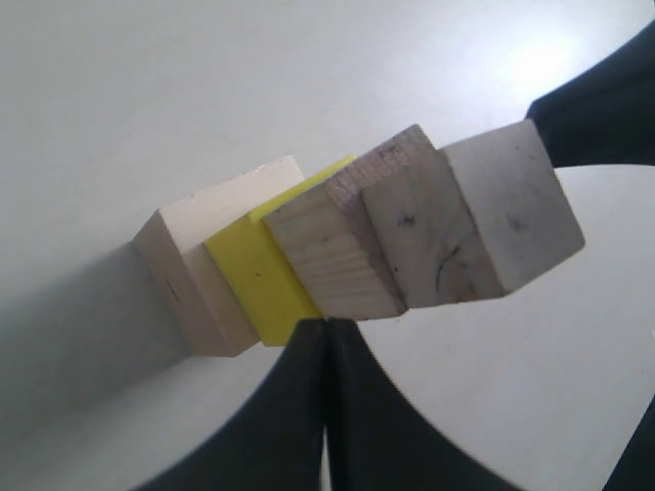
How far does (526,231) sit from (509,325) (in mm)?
335

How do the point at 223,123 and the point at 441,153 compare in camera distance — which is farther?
the point at 223,123

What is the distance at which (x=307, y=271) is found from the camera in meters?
0.19

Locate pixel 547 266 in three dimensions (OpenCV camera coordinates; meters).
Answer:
(0.057, 0.011, 0.130)

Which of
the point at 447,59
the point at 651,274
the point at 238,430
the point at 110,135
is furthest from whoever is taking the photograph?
the point at 651,274

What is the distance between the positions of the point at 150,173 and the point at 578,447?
0.42 m

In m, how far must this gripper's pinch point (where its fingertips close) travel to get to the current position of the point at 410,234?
0.04

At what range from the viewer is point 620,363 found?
19.45 inches

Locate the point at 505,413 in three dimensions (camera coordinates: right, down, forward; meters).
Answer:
(0.145, 0.155, 0.411)

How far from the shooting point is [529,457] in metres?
0.41

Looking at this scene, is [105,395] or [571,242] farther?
[105,395]

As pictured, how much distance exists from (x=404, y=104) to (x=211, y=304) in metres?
0.27

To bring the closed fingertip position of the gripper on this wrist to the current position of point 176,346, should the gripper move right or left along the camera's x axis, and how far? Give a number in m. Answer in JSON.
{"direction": "left", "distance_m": 0.091}

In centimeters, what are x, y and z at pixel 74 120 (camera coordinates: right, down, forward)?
(-15.1, -6.1, 30.4)

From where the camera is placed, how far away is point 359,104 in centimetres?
41.3

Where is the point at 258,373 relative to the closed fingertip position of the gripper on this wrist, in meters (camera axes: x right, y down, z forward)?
(-0.045, 0.065, 0.203)

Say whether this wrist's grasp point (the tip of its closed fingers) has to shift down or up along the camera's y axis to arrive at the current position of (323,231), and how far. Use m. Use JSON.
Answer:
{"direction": "up", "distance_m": 0.029}

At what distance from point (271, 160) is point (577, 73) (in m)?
0.40

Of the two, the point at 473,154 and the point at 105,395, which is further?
the point at 105,395

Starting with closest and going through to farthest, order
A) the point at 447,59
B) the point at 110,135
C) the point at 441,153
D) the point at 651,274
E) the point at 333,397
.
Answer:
the point at 333,397 < the point at 441,153 < the point at 110,135 < the point at 447,59 < the point at 651,274

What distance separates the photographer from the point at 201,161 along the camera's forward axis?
33.6cm

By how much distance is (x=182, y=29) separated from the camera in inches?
13.85

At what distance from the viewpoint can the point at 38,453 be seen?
25.9 centimetres

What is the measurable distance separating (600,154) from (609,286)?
0.43 m

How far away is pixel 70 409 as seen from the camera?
27.0 cm

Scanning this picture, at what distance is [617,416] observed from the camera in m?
0.47

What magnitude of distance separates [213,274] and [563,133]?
16.2 cm
